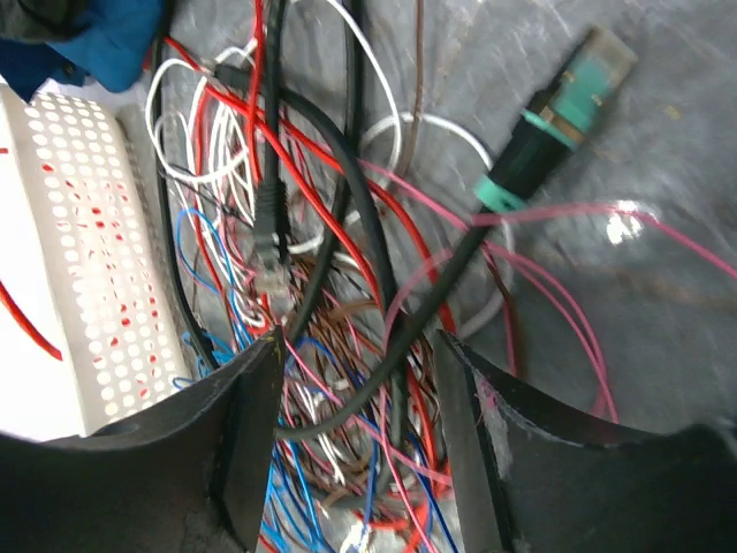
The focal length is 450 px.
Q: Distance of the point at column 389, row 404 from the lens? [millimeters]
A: 155 millimeters
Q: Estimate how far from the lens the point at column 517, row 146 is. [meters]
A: 0.103 meters
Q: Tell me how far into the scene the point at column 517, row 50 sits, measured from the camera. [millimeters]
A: 117 millimeters
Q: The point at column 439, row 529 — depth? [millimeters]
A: 171 millimeters
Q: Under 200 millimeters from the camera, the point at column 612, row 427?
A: yep
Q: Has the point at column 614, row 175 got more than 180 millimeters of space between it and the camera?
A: nope
